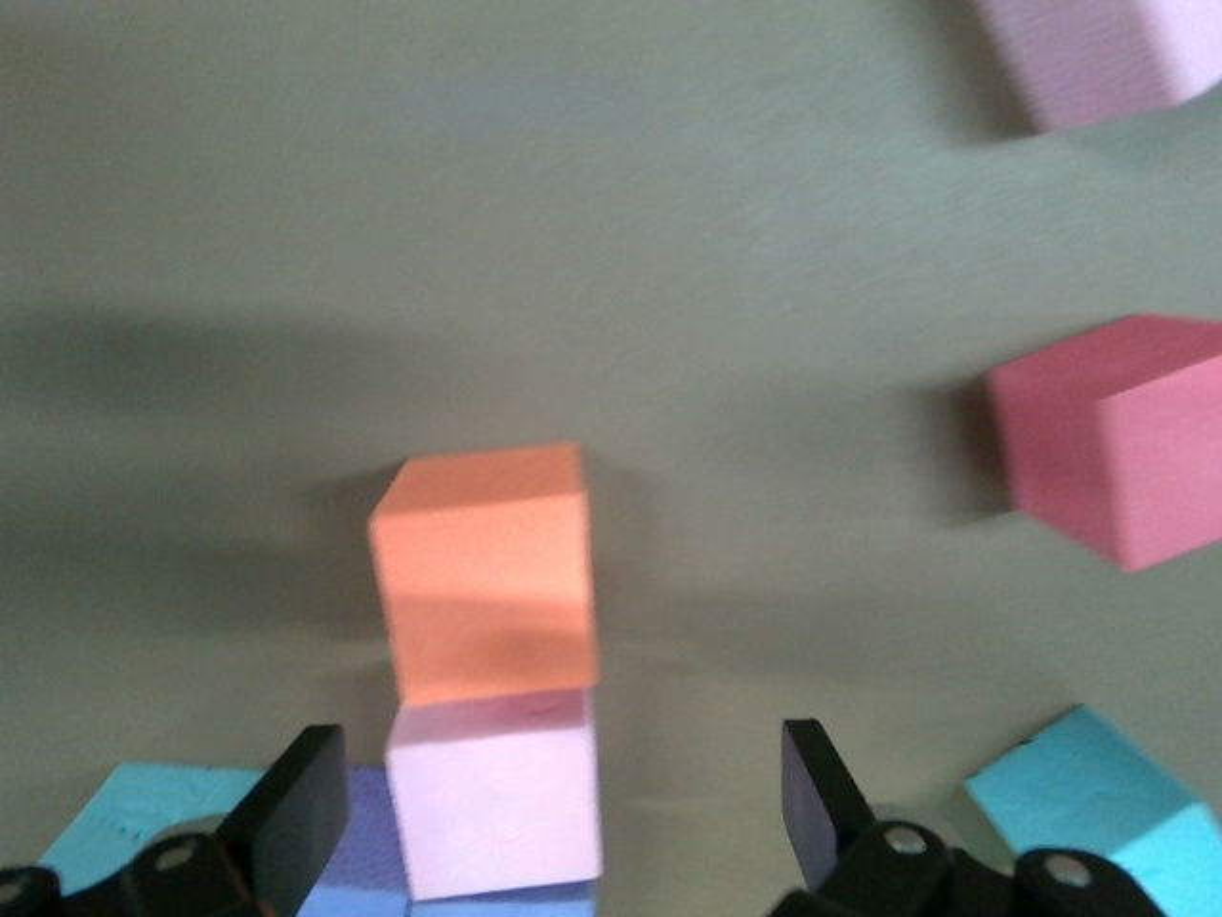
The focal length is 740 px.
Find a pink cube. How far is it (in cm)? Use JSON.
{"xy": [1089, 62], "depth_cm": 21.3}
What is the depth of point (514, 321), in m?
0.251
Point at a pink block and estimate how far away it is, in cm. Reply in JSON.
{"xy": [1110, 415], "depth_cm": 21.6}
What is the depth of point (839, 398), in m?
0.268
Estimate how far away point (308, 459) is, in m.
0.260
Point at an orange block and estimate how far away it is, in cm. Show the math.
Pixel: (478, 533)
Edges: (381, 586), (588, 562)
Span in the image = sqrt((588 - 381)**2 + (586 - 562)**2) = 208 px
Real span ~ 5.9 cm
Distance = focal length * real span / span in the image = 740 * 5.9 / 208 = 21.0 cm
